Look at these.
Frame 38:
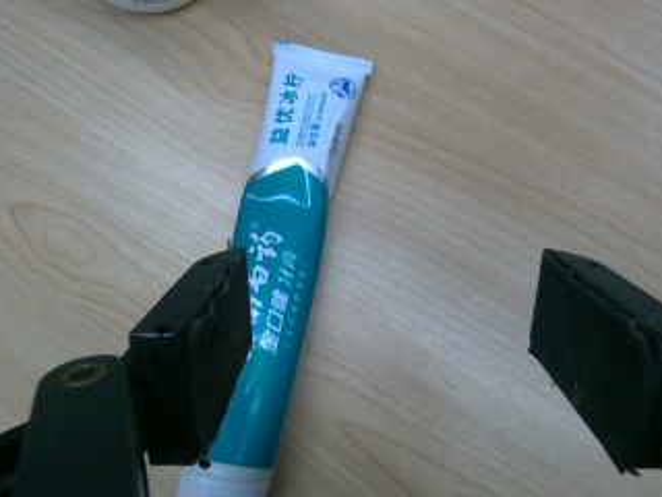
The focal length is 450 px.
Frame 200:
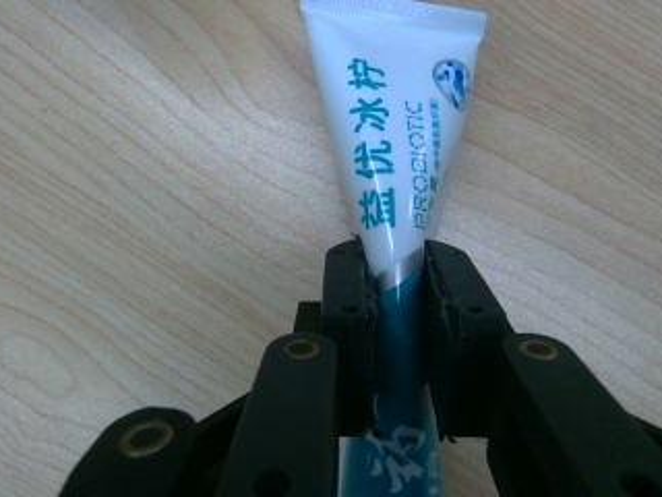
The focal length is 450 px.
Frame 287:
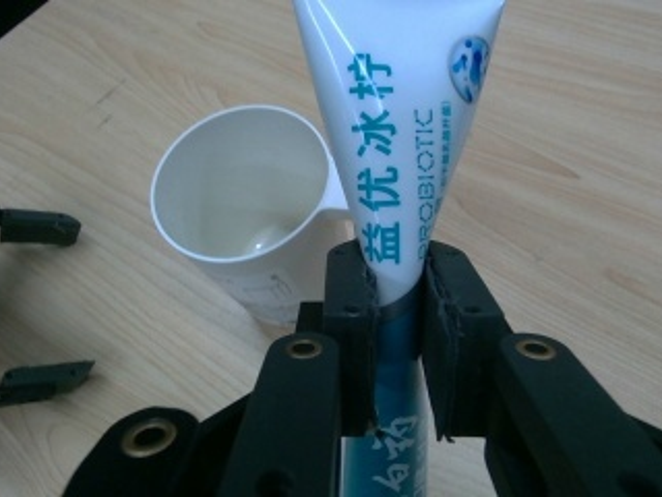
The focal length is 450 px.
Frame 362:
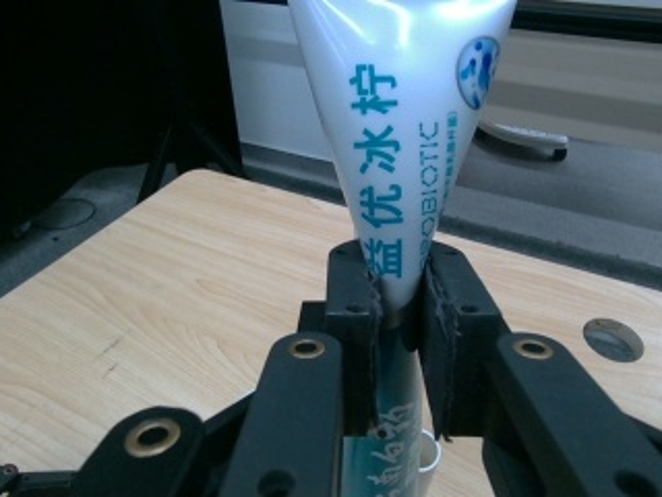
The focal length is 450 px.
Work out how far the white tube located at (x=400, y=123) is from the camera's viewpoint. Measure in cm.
Roughly 7.4cm.
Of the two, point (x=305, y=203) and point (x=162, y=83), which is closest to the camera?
Should be point (x=305, y=203).
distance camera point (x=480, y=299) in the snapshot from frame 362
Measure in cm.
Roughly 7.9cm from the viewpoint.
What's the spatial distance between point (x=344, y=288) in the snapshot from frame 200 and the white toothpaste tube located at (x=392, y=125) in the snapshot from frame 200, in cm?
I'd say 3.4cm.
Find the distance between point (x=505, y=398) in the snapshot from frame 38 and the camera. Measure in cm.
Point (x=505, y=398) in the snapshot from frame 38 sits about 16.7cm away.
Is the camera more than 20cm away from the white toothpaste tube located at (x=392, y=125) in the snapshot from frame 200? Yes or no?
No
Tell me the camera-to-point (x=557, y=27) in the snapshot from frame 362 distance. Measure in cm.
That's 108.0cm.
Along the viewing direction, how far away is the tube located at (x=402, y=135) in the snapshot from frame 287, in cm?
The camera is 7.6cm from the tube located at (x=402, y=135) in the snapshot from frame 287.
